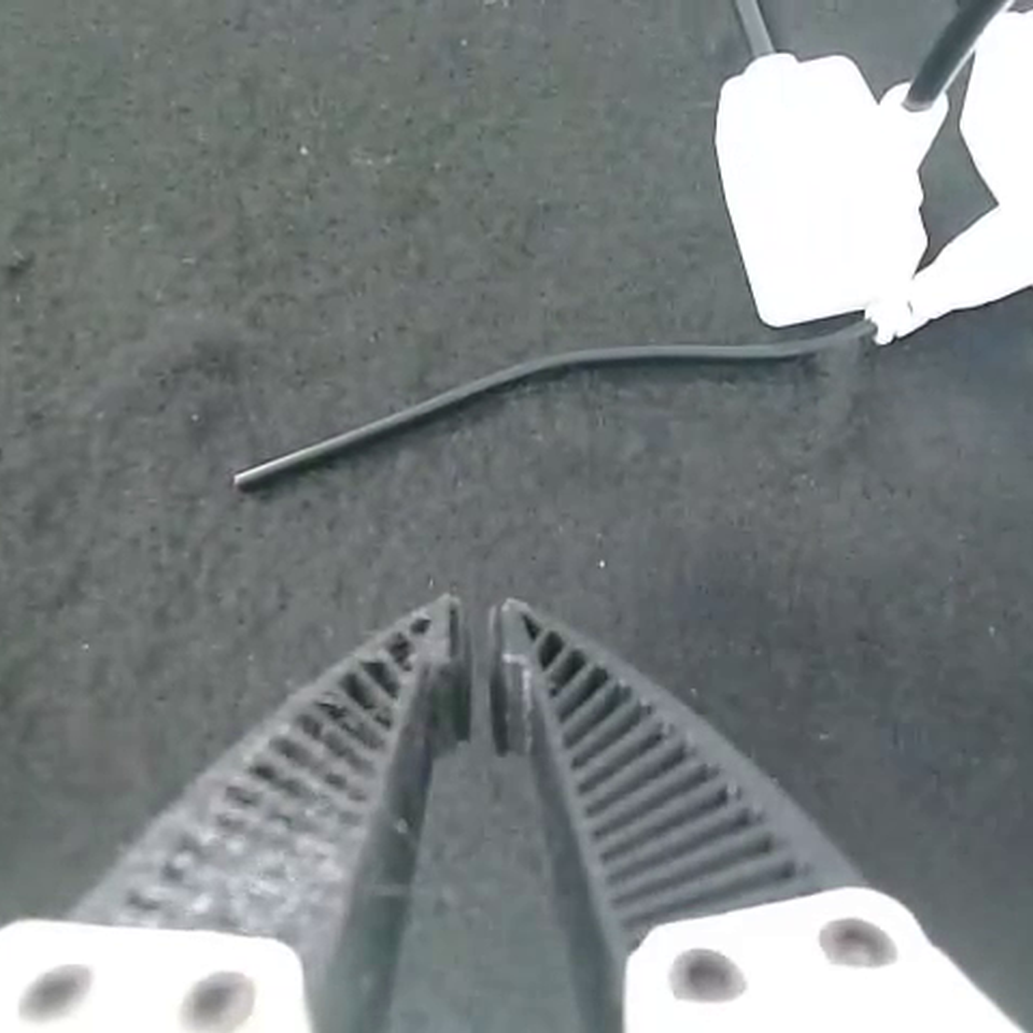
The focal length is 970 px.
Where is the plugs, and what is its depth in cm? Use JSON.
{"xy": [818, 181], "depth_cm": 18.3}
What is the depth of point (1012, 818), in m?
0.16
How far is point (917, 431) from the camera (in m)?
0.18
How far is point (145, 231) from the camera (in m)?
0.21
